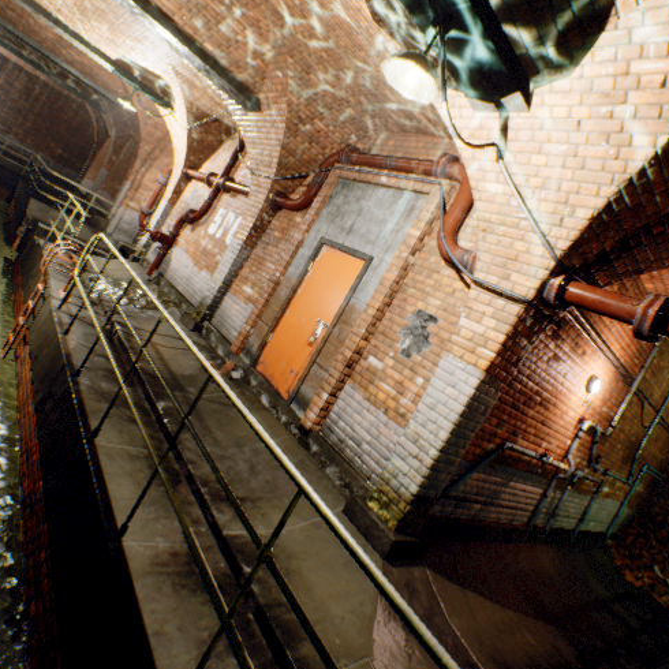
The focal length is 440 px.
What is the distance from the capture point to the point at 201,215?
994 centimetres

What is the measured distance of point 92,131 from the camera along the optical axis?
22.2 m

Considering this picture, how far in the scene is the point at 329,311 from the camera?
5.85 meters

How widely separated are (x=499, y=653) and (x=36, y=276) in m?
9.34

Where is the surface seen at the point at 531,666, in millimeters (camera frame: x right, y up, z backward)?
(1829, -3046, -4168)

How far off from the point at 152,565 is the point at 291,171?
6193mm

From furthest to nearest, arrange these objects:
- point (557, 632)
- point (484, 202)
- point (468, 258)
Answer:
point (557, 632), point (468, 258), point (484, 202)

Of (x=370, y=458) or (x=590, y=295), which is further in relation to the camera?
(x=370, y=458)

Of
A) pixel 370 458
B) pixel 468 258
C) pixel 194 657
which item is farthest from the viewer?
pixel 370 458

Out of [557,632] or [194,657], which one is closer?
[194,657]

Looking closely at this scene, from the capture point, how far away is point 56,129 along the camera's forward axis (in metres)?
21.4

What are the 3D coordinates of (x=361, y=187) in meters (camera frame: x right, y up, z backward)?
(0.40, 2.17, -6.26)

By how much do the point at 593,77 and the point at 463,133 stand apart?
1.28 meters

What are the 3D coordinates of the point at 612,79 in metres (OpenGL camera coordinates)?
(1.91, 1.75, -2.82)

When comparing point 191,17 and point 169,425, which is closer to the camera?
point 169,425

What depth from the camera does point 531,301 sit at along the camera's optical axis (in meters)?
3.77

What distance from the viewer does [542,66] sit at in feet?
10.2

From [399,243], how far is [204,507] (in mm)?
3551

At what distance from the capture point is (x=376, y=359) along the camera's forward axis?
16.7 ft

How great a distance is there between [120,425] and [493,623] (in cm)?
420

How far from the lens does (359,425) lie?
16.2 ft

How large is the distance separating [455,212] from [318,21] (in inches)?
102

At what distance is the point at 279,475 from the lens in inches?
187
